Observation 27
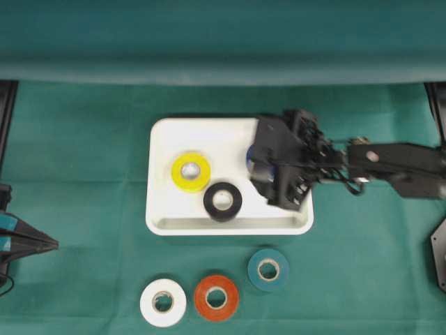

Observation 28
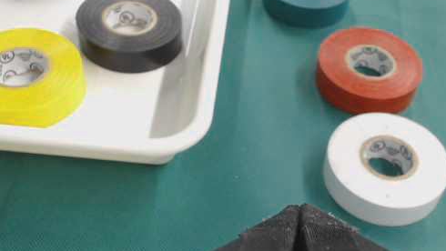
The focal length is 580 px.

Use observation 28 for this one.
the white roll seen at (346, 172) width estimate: 6 cm
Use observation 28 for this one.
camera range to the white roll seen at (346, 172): 26 cm
